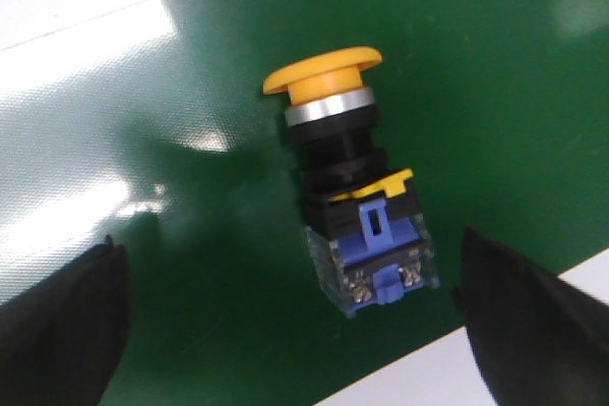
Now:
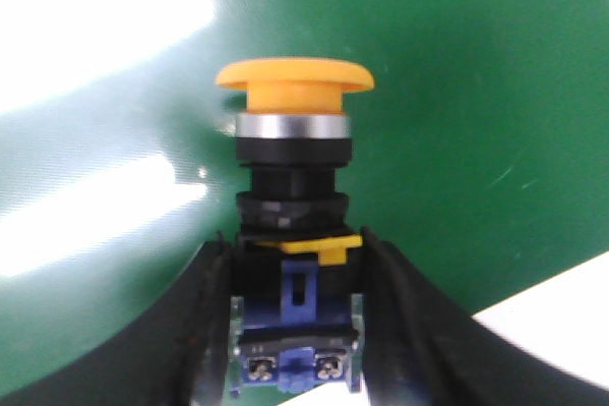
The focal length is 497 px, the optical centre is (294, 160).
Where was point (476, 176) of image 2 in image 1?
hidden
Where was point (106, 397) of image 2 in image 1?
on the gripper
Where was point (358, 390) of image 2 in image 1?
on the gripper
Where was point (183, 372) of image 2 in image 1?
on the gripper
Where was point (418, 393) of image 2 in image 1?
on the gripper
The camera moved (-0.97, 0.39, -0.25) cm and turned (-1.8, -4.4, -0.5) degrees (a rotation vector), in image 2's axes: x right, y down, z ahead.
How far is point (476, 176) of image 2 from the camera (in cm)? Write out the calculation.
Match in image 1: hidden, so can't triangulate
Estimated depth ≈ 16.7 cm
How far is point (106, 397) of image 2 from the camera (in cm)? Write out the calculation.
Match in image 1: it moves with the camera, so can't triangulate
Estimated depth ≈ 6.2 cm
